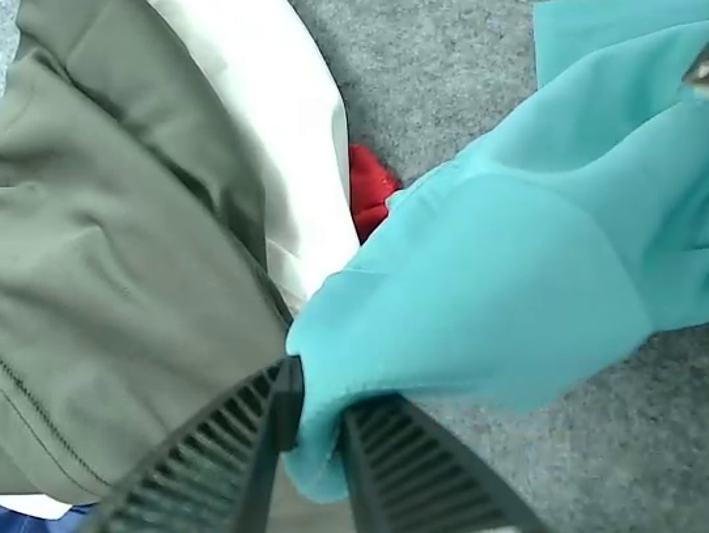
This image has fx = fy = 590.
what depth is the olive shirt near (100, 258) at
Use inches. 9.1 in
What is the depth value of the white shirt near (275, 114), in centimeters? 25.4 cm
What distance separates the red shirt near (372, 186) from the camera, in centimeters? 27.2 cm
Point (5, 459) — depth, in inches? 9.0 in
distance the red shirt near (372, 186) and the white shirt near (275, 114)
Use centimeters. 5.4 cm
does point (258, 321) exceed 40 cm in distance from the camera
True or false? false
